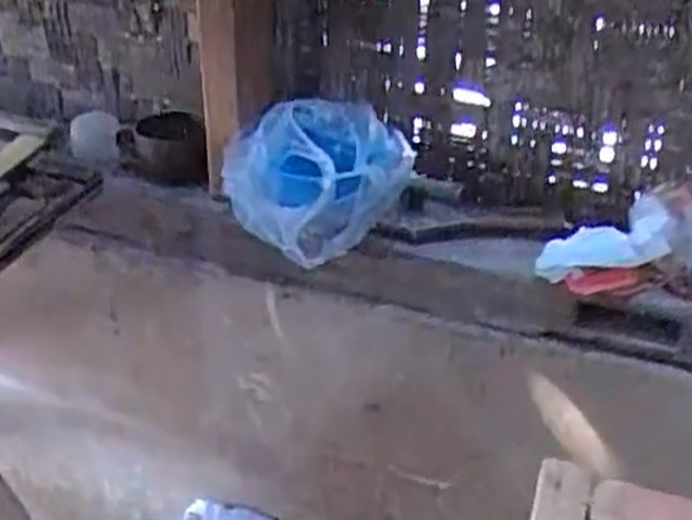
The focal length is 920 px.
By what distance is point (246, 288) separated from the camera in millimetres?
996

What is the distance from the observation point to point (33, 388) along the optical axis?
4.019 feet

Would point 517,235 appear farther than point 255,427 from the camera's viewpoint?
No

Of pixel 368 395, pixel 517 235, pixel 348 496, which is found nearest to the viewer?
pixel 517 235

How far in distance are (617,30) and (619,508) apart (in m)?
0.49

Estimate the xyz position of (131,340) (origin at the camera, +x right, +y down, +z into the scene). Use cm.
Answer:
(-27.0, 10.1, 115.0)

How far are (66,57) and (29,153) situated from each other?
0.36 meters

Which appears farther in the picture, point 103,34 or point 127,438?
point 127,438

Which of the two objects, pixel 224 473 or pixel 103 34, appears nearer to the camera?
pixel 103 34

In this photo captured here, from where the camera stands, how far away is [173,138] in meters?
0.96

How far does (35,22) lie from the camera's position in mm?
1031

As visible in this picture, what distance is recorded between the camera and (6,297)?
118.1cm

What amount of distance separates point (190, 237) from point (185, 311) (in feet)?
0.35

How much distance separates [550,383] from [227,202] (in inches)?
14.69

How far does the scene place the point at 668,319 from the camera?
860 millimetres

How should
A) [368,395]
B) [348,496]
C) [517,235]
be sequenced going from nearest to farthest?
[517,235]
[368,395]
[348,496]

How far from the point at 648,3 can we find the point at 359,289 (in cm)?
37.6

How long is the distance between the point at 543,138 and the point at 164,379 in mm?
551

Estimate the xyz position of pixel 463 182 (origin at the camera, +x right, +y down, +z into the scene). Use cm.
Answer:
(12.2, -8.1, 96.5)

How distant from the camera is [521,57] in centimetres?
92.9

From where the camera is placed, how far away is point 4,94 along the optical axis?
112.2 centimetres

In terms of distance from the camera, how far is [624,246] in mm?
877

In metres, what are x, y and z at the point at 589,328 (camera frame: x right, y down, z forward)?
(0.232, 0.066, 0.889)
